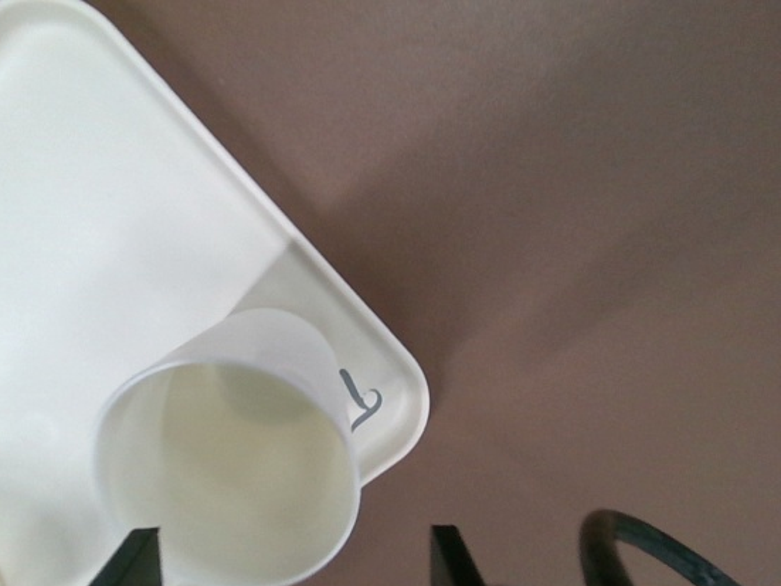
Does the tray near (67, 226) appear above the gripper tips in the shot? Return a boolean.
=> True
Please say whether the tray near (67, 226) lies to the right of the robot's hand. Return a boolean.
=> False
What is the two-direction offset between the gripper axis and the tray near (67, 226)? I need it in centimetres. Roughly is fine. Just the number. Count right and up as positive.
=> -9, 10
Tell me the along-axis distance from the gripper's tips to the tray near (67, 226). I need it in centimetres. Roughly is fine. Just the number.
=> 6
